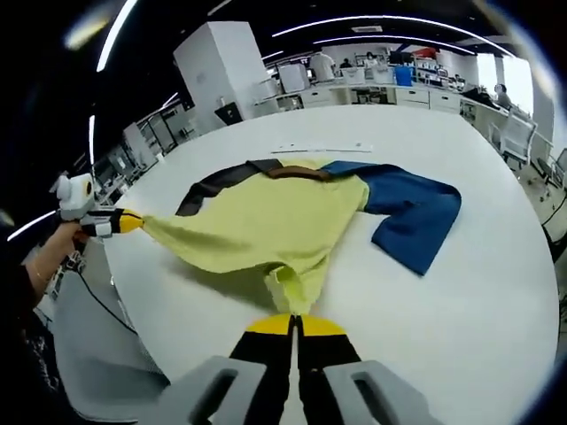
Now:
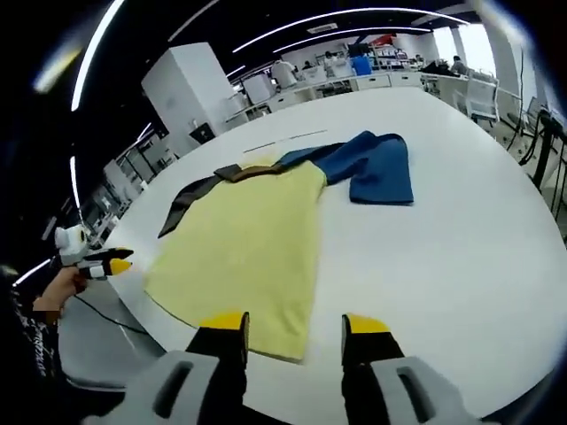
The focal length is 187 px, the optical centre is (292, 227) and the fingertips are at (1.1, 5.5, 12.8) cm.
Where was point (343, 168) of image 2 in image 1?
[386, 201]
